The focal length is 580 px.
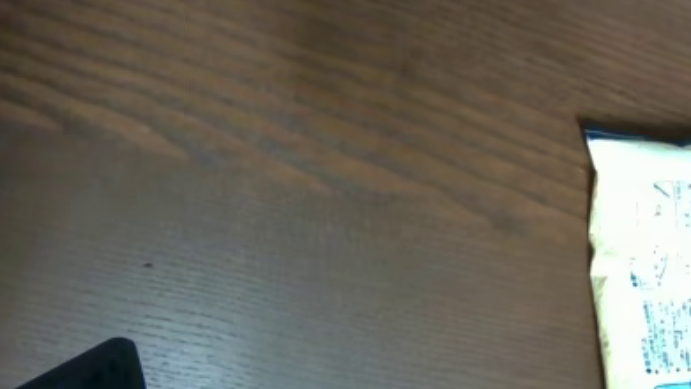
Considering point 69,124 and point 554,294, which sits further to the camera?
point 554,294

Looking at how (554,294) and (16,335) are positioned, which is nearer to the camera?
(16,335)

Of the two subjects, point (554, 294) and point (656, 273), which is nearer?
point (656, 273)

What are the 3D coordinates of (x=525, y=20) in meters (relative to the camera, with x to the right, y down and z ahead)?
(0.100, -0.097, 0.305)

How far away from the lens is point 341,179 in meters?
0.300

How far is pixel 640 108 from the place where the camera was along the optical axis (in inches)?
12.31

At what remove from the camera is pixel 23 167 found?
288mm

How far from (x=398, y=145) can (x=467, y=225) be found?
57 millimetres

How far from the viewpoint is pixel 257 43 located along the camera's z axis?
0.294 m

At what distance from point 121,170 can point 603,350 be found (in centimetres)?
26.8

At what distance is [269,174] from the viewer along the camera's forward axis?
0.297m

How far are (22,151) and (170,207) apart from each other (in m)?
0.072

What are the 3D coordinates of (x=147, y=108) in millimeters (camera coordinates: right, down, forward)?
(-95, -42, 292)

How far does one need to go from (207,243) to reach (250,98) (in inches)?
2.96

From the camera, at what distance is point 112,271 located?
293 mm

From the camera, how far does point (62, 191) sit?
0.290 metres

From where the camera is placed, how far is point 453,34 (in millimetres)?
302

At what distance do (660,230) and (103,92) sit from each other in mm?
288

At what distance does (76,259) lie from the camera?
292mm

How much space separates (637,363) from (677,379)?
0.022 meters

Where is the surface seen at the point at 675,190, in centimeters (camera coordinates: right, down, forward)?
(17.2, -0.2, 28.0)
